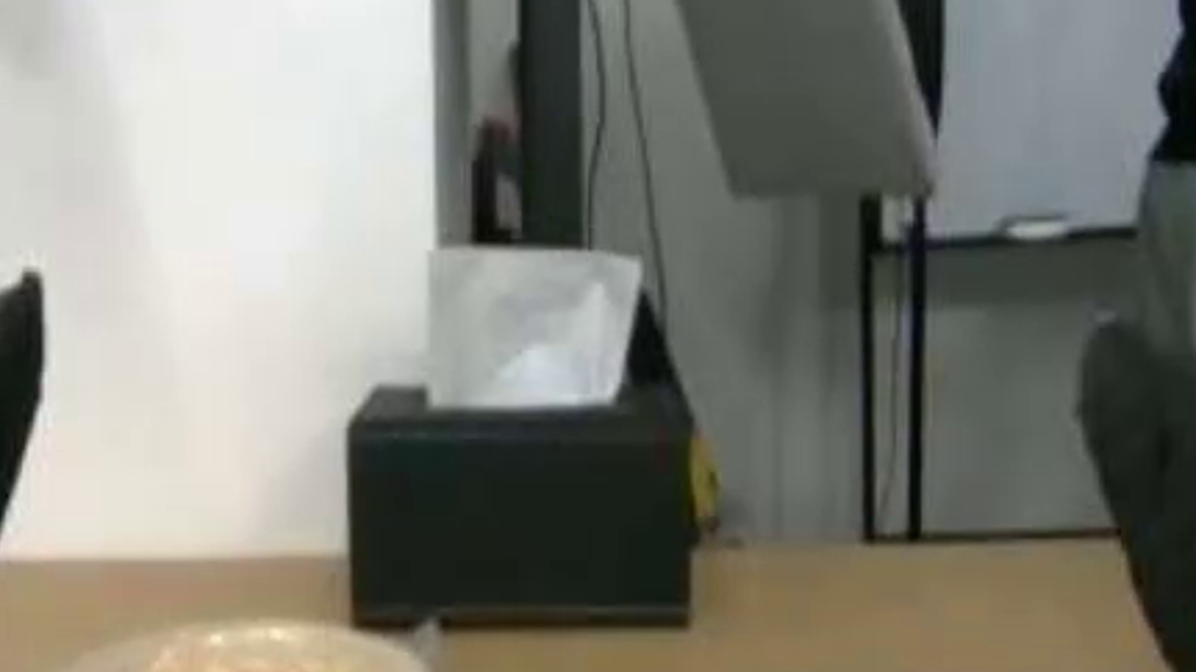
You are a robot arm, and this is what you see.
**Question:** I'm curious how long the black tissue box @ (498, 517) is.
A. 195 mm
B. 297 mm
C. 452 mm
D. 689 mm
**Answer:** A

